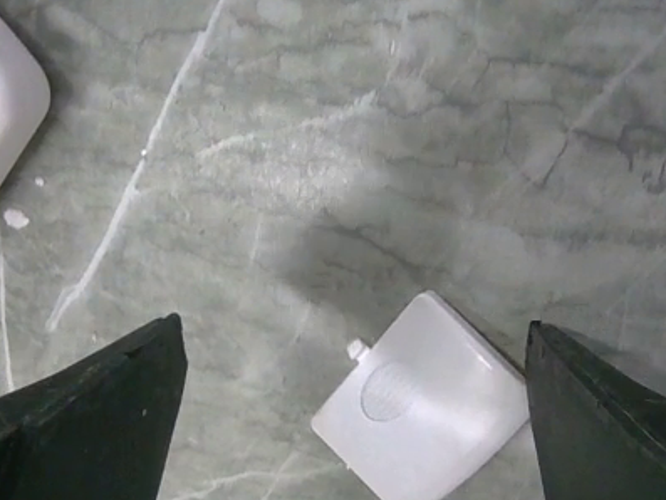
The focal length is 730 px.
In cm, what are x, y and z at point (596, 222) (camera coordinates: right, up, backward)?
(5.1, 0.5, -13.8)

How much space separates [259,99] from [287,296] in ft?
0.150

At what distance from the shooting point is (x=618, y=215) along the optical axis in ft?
0.444

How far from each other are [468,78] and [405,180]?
2.5 centimetres

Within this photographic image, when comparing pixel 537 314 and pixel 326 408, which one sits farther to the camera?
pixel 326 408

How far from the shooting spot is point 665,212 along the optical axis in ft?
0.432

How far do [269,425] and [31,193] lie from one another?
0.285 ft

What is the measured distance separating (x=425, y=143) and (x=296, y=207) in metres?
0.034

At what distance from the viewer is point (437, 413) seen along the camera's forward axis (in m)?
0.161

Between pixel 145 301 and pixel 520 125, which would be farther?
pixel 145 301

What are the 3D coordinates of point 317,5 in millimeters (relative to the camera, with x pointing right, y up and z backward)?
(-3, 49, -147)

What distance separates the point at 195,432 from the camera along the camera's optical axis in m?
0.200

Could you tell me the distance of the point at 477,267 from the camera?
0.495 feet

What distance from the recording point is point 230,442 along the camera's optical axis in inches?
7.72

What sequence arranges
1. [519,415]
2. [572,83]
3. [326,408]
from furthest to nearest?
1. [326,408]
2. [519,415]
3. [572,83]

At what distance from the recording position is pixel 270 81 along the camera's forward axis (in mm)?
156

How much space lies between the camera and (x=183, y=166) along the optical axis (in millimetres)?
173

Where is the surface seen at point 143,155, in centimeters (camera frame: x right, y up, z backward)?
(-4.5, 2.3, -17.7)

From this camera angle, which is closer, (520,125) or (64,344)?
(520,125)

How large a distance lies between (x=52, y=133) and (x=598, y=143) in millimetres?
131

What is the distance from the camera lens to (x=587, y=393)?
10.2 cm

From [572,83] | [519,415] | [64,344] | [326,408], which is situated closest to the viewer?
[572,83]

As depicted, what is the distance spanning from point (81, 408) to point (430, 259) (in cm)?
7.9
